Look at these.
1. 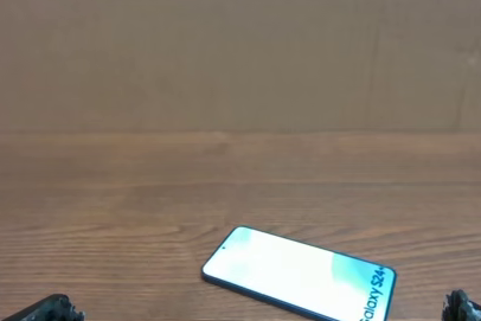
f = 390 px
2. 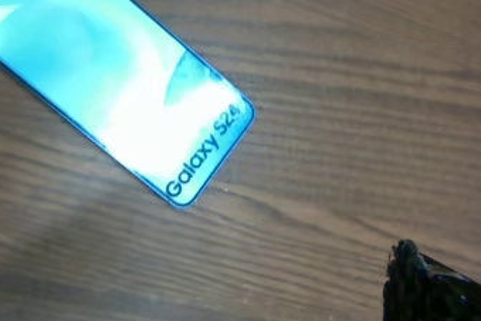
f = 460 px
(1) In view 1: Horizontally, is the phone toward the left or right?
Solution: right
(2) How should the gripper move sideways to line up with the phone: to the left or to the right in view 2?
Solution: left
